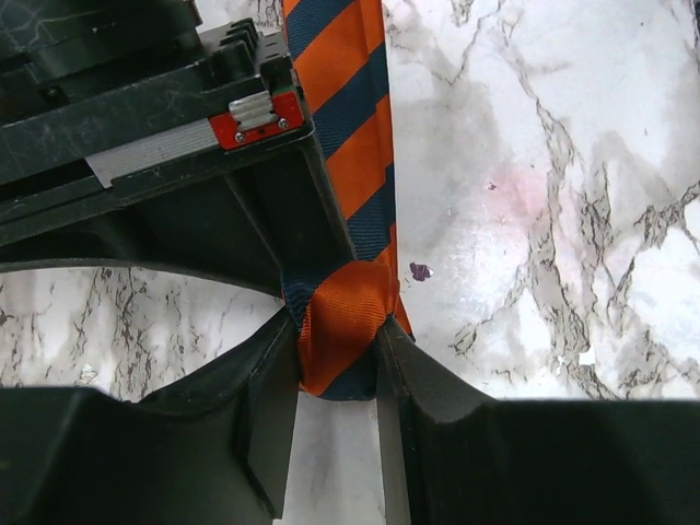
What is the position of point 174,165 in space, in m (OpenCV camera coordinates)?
(-0.040, -0.023, 0.096)

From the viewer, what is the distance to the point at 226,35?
0.354ft

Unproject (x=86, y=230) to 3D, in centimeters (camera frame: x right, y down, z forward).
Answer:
(-7.4, -1.0, 11.9)

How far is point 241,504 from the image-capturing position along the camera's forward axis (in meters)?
0.073

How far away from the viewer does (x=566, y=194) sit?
187 mm

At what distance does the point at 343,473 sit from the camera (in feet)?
0.539

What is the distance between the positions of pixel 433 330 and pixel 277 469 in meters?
0.095

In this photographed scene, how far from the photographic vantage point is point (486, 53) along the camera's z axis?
0.198 meters

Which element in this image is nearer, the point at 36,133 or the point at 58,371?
the point at 36,133

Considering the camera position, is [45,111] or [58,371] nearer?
[45,111]

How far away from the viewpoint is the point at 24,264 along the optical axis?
0.114 metres

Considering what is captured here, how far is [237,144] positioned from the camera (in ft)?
0.314

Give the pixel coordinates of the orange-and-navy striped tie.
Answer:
[348,121]

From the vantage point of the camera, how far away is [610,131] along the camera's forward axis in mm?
192

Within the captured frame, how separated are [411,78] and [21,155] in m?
0.158

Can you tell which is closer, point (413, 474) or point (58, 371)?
point (413, 474)

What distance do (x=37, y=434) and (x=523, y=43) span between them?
230 mm

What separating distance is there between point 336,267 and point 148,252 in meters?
0.057
